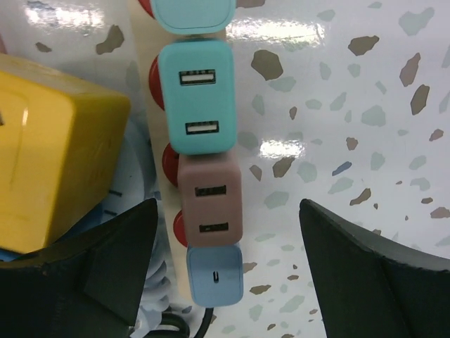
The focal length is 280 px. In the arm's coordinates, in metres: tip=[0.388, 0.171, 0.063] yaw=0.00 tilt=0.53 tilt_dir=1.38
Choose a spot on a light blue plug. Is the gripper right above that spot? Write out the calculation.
Light blue plug: at (214, 274)
Going straight down, the gripper lands at: (228, 206)
Gap right in the picture ≈ -0.009 m
Gap up in the picture ≈ -0.027 m
Picture right, in the arm's axes = (cos(yaw), sin(yaw)) = (cos(0.00), sin(0.00)) = (1.000, 0.000)
Picture up, in the arm's axes = (-sin(yaw), cos(yaw)) = (0.000, 1.000)
Move = gap right · picture right + gap up · picture up = -0.009 · (1.000, 0.000) + (-0.027) · (0.000, 1.000) = (-0.009, -0.027) m
Target = tip + move = (0.388, 0.171) + (-0.009, -0.027) = (0.379, 0.144) m
Length of the move = √((-0.009)² + (-0.027)²) = 0.028 m
Lined up (within 0.02 m)? 0.028 ≥ 0.02, so no
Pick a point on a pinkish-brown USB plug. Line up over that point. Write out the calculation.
Pinkish-brown USB plug: at (209, 201)
Going straight down, the gripper lands at: (228, 206)
Gap right in the picture ≈ -0.010 m
Gap up in the picture ≈ 0.019 m
Picture right, in the arm's axes = (cos(yaw), sin(yaw)) = (cos(0.00), sin(0.00)) = (1.000, 0.000)
Picture up, in the arm's axes = (-sin(yaw), cos(yaw)) = (0.000, 1.000)
Move = gap right · picture right + gap up · picture up = -0.010 · (1.000, 0.000) + 0.019 · (0.000, 1.000) = (-0.010, 0.019) m
Target = tip + move = (0.388, 0.171) + (-0.010, 0.019) = (0.378, 0.190) m
Length of the move = √((-0.010)² + 0.019²) = 0.021 m
Already lined up (within 0.02 m)? 0.021 ≥ 0.02, so no
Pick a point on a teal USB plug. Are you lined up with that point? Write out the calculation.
Teal USB plug: at (195, 98)
Going straight down, the gripper lands at: (228, 206)
Gap right in the picture ≈ -0.014 m
Gap up in the picture ≈ 0.060 m
Picture right, in the arm's axes = (cos(yaw), sin(yaw)) = (cos(0.00), sin(0.00)) = (1.000, 0.000)
Picture up, in the arm's axes = (-sin(yaw), cos(yaw)) = (0.000, 1.000)
Move = gap right · picture right + gap up · picture up = -0.014 · (1.000, 0.000) + 0.060 · (0.000, 1.000) = (-0.014, 0.060) m
Target = tip + move = (0.388, 0.171) + (-0.014, 0.060) = (0.374, 0.231) m
Length of the move = √((-0.014)² + 0.060²) = 0.062 m
Lined up (within 0.02 m)? 0.062 ≥ 0.02, so no
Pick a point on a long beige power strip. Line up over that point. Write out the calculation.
Long beige power strip: at (166, 176)
Going straight down, the gripper lands at: (228, 206)
Gap right in the picture ≈ -0.033 m
Gap up in the picture ≈ 0.012 m
Picture right, in the arm's axes = (cos(yaw), sin(yaw)) = (cos(0.00), sin(0.00)) = (1.000, 0.000)
Picture up, in the arm's axes = (-sin(yaw), cos(yaw)) = (0.000, 1.000)
Move = gap right · picture right + gap up · picture up = -0.033 · (1.000, 0.000) + 0.012 · (0.000, 1.000) = (-0.033, 0.012) m
Target = tip + move = (0.388, 0.171) + (-0.033, 0.012) = (0.355, 0.183) m
Length of the move = √((-0.033)² + 0.012²) = 0.035 m
Already lined up (within 0.02 m)? 0.035 ≥ 0.02, so no
